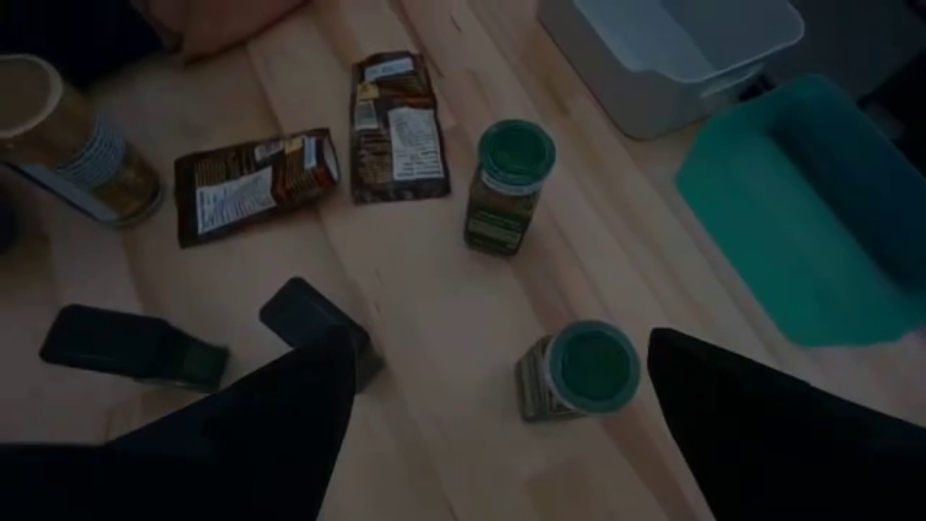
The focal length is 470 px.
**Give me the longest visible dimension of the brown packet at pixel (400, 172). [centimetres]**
12.1 cm

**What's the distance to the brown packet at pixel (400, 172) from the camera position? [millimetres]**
376 mm

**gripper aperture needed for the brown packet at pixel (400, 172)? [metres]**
0.072 m

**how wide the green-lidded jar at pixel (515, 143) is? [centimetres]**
4.0 cm

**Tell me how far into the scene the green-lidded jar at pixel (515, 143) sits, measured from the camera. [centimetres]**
27.1 cm

